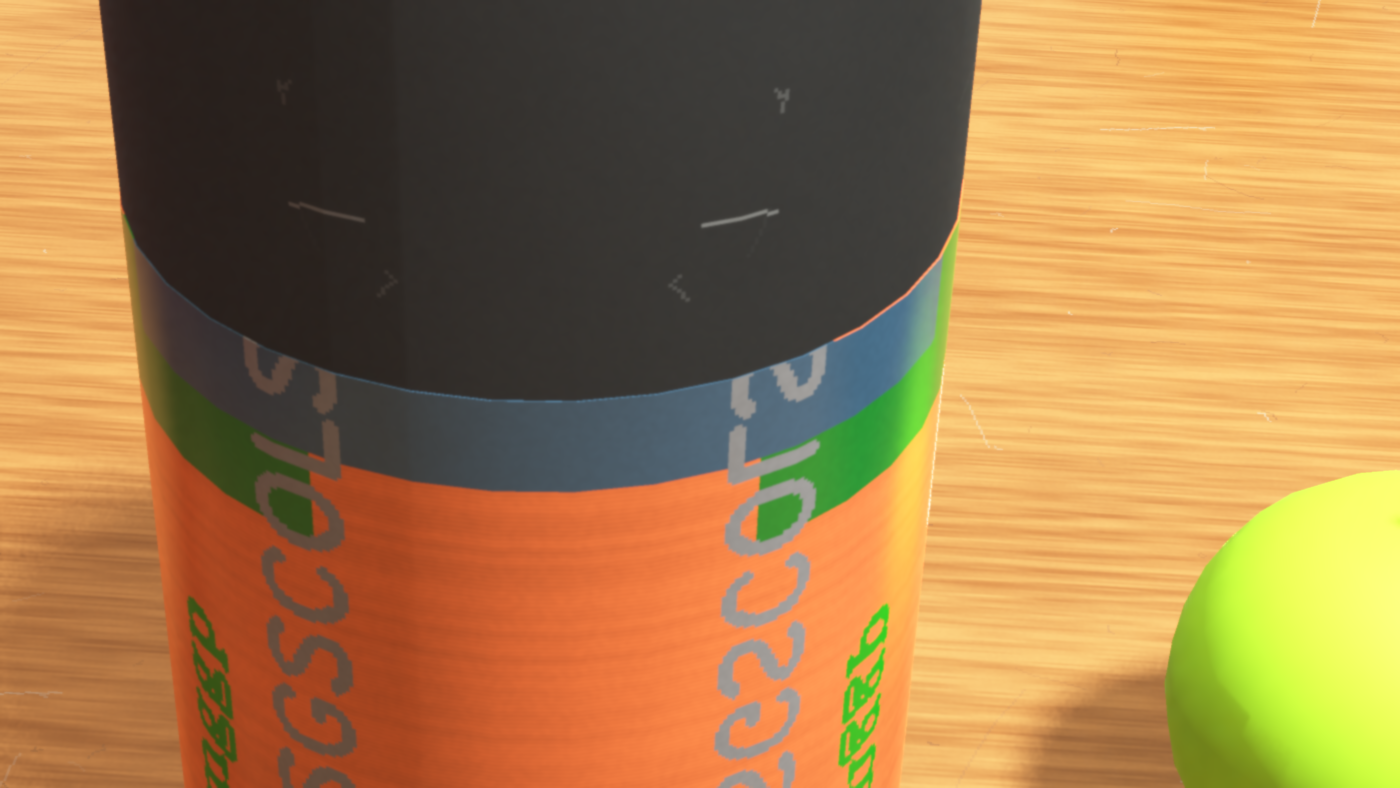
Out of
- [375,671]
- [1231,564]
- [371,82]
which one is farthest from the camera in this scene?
[1231,564]

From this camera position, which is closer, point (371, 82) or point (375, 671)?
point (371, 82)

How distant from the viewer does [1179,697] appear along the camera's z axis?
36.1 cm

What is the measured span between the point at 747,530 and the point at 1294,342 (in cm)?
28.4

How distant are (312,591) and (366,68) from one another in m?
0.05

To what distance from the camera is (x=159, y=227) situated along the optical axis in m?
0.22

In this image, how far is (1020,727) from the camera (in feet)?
1.32

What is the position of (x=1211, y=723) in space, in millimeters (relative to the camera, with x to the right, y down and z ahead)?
(68, 44, 353)

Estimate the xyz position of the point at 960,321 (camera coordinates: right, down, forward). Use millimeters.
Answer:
(48, -13, 491)

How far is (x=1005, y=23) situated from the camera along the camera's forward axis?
1.922 feet

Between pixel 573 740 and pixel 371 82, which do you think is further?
pixel 573 740

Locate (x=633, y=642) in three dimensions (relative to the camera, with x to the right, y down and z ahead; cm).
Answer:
(-0.6, 2.1, 22.8)

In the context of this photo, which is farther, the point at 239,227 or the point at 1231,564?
the point at 1231,564

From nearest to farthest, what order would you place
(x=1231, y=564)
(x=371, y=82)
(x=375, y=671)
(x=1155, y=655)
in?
(x=371, y=82) < (x=375, y=671) < (x=1231, y=564) < (x=1155, y=655)

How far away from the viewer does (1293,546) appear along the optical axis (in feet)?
1.16

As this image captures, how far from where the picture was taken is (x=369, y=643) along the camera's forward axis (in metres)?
0.23

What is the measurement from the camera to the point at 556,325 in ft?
0.68

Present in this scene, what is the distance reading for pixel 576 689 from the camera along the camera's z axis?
0.755 feet

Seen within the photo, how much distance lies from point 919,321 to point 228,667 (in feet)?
0.23

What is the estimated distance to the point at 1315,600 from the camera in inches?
13.58

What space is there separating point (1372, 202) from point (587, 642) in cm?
34.0

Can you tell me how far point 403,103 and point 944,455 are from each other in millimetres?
270

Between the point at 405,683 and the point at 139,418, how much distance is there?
0.24 m
